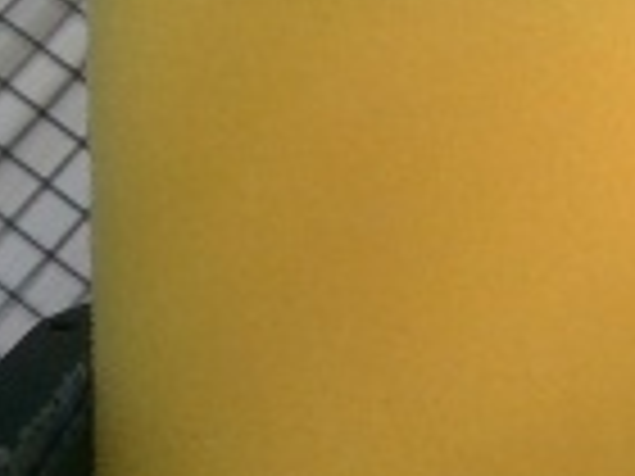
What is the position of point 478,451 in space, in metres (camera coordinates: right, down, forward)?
(0.012, 0.016, 0.074)

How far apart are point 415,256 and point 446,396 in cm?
1.1

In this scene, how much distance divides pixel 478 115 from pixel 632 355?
0.02 meters

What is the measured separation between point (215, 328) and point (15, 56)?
196 millimetres

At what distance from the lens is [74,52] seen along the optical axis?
0.25 meters

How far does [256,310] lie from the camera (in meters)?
0.08

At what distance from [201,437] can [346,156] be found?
2.4 centimetres

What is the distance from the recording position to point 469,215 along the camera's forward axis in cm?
7.6

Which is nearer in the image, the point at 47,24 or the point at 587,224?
the point at 587,224

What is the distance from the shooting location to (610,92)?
7.7 centimetres

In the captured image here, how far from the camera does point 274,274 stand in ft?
0.25

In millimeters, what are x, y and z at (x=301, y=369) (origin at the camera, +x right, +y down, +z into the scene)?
(-1, 10, 76)

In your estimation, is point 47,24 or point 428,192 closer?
point 428,192

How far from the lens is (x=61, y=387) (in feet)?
0.25

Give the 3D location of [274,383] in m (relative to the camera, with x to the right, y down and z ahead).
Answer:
(-0.003, 0.011, 0.076)

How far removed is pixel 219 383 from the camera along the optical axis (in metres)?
0.08

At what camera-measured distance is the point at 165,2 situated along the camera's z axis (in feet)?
0.26

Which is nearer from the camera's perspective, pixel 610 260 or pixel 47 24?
pixel 610 260

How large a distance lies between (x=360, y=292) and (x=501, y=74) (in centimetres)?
2.0

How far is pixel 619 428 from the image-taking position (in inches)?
2.88
